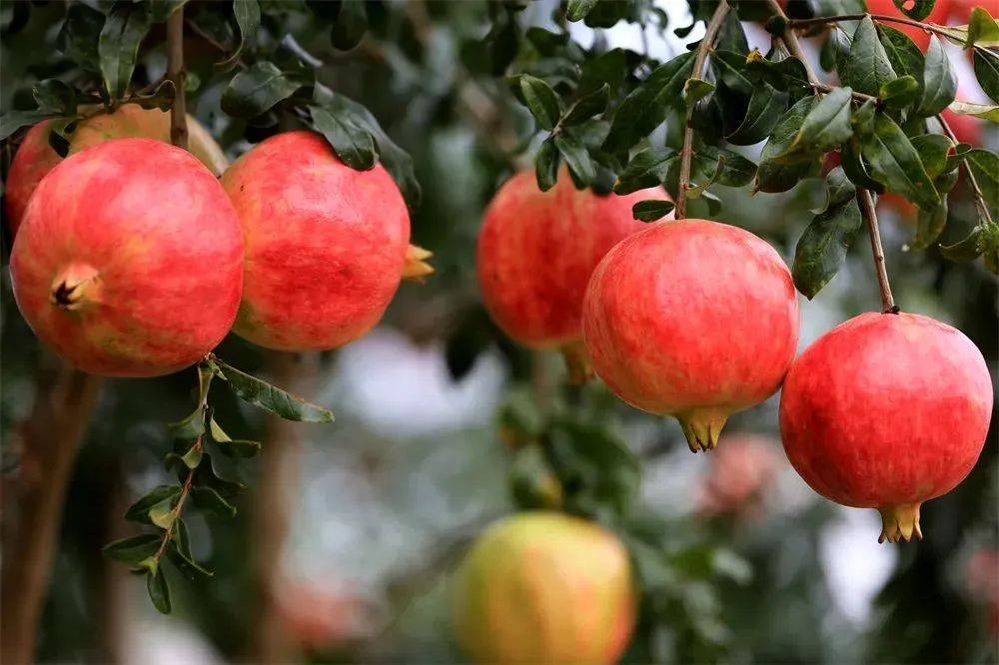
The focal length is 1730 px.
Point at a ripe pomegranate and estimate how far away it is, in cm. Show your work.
Pixel: (128, 259)
Endpoints: (126, 139), (130, 374)
Size in the image = sqrt((130 - 126)**2 + (374 - 139)**2) = 235 px
Actual size ~ 8.1 cm
Distance = focal length * actual size / size in the image = 1730 * 8.1 / 235 = 59.6 cm
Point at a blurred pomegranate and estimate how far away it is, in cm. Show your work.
Pixel: (739, 476)
Endpoints: (709, 516), (768, 436)
Size in the image = sqrt((768 - 709)**2 + (516 - 436)**2) = 99 px
Actual size ~ 7.7 cm
Distance = focal length * actual size / size in the image = 1730 * 7.7 / 99 = 134.6 cm
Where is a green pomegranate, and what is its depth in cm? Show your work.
Pixel: (545, 593)
Endpoints: (454, 599), (631, 589)
Size in the image = sqrt((631 - 454)**2 + (599 - 589)**2) = 177 px
Actual size ~ 10.0 cm
Distance = focal length * actual size / size in the image = 1730 * 10.0 / 177 = 97.7 cm
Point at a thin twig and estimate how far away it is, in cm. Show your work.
Pixel: (177, 78)
Endpoints: (175, 9), (179, 147)
Size in the image = sqrt((179 - 175)**2 + (147 - 9)**2) = 138 px
Actual size ~ 5.1 cm
Distance = focal length * actual size / size in the image = 1730 * 5.1 / 138 = 63.9 cm
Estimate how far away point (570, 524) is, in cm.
98.3
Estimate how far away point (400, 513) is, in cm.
181.7
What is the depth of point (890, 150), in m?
0.592
